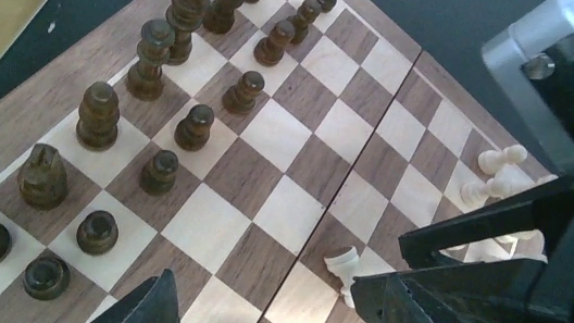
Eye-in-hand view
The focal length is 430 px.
In the comparison of the small cream wooden pawn located at x=345, y=263 and the pale pawn located at x=491, y=160, the gripper's nearest is the small cream wooden pawn.
The left-right offset of the board located at x=354, y=150 with respect to the end effector is 3.9 centimetres right.
Counting only the direction the gripper points, the board located at x=354, y=150 is ahead of the jaw tips by 14.5 centimetres.
